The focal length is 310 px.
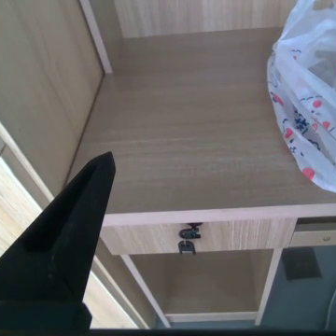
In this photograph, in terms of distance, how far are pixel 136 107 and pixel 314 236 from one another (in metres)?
0.35

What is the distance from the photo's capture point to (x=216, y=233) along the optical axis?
43.2 cm

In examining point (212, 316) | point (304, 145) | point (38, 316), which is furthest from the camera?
point (212, 316)

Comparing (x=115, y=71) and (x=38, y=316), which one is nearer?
(x=38, y=316)

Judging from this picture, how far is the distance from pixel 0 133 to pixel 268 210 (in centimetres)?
30.4

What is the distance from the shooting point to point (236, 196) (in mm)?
375

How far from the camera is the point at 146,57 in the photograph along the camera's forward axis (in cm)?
60.1

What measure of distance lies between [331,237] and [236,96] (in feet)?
0.88

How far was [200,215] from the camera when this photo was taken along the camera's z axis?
0.38 m

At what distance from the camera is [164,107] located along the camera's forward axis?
0.50 m

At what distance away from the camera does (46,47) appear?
15.64 inches

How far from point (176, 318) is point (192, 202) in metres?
0.60

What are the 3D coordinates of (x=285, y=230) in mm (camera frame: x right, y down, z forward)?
(171, 92, 426)

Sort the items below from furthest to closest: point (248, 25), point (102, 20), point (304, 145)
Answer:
point (248, 25), point (102, 20), point (304, 145)

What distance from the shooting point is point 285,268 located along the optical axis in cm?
96.0

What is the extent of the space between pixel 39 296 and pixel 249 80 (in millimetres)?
507

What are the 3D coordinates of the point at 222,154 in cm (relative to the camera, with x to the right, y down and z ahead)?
(7.8, -1.8, 42.1)

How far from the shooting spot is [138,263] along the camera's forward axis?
59.2 centimetres

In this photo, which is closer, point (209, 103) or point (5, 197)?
point (5, 197)

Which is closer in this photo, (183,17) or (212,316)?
(183,17)

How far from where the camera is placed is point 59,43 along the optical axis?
0.43 metres

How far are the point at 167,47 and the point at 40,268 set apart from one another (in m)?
0.60

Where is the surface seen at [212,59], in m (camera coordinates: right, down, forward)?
(0.085, -0.204, 0.571)
